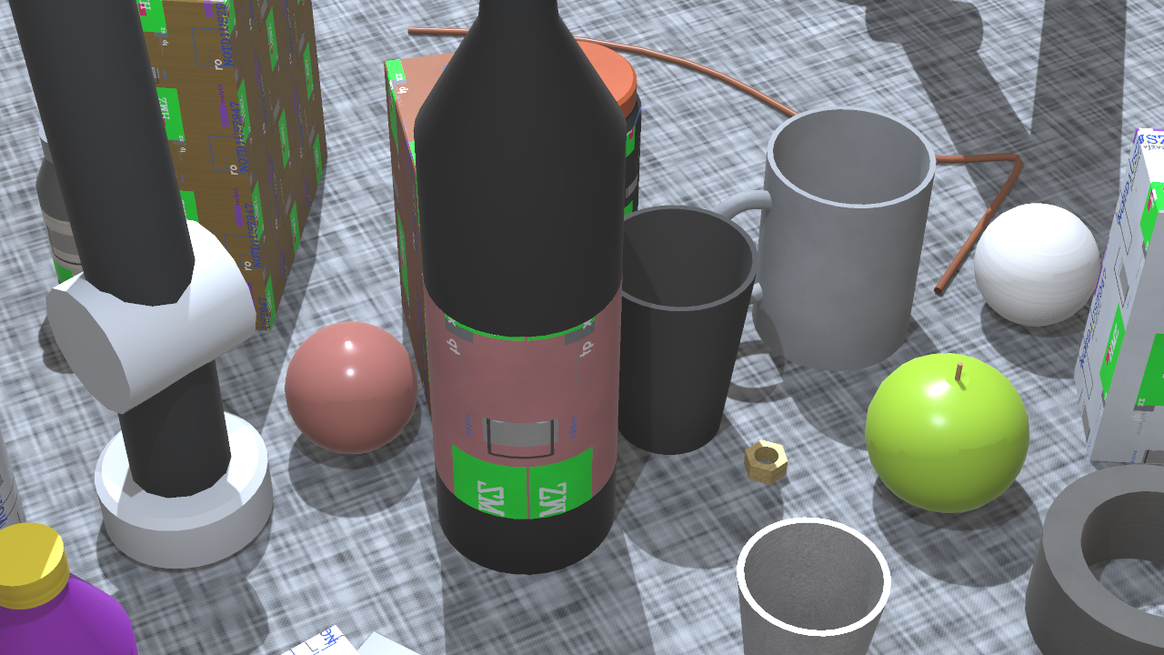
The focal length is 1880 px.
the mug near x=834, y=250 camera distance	952 mm
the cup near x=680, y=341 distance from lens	895 mm
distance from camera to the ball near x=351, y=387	914 mm
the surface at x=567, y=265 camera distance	776 mm
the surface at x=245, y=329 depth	847 mm
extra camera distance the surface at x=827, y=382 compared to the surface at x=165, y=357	184 mm
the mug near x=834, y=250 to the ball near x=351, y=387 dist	252 mm
